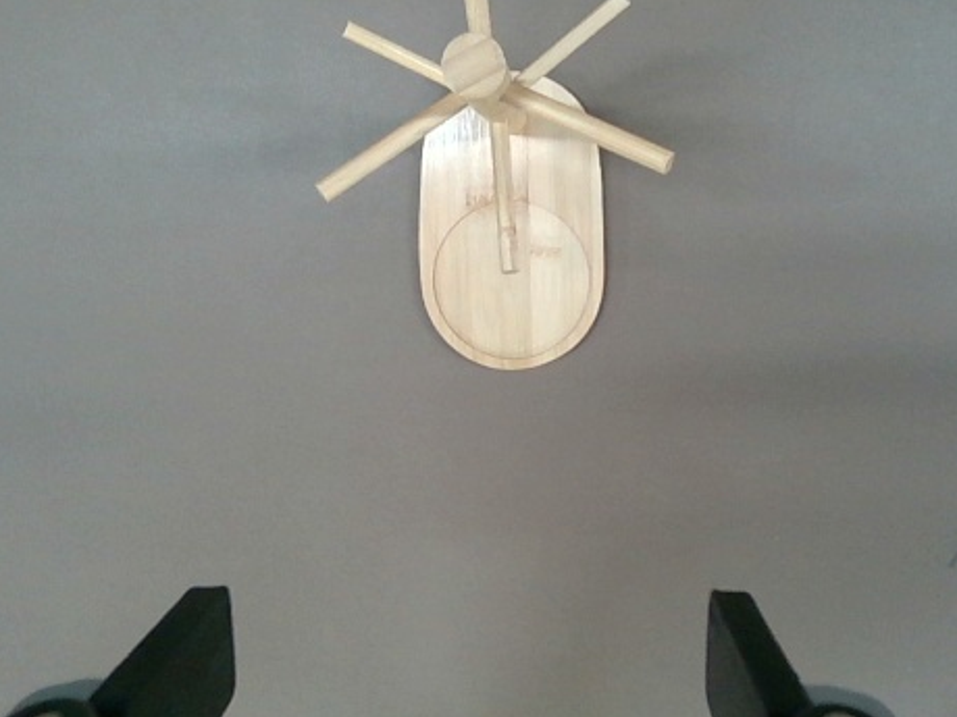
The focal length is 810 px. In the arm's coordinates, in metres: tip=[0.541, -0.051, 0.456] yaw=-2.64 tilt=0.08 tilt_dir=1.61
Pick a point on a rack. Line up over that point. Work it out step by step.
Rack: at (504, 225)
Where the gripper would land: (527, 322)
Error right in the image ≈ -0.006 m
Error up in the image ≈ 0.078 m
Image right, in the arm's axes = (cos(yaw), sin(yaw)) = (cos(-2.64), sin(-2.64)) = (-0.877, -0.481)
Image up, in the arm's axes = (-sin(yaw), cos(yaw)) = (0.481, -0.877)
Move = error right * image right + error up * image up = -0.006 * (-0.877, -0.481) + 0.078 * (0.481, -0.877) = (0.043, -0.066) m
New position = tip + move = (0.541, -0.051) + (0.043, -0.066) = (0.584, -0.117) m
Length of the move = sqrt(0.043^2 + (-0.066)^2) = 0.079 m
Lined up before the move (within 0.02 m)? 0.079 >= 0.02, so no
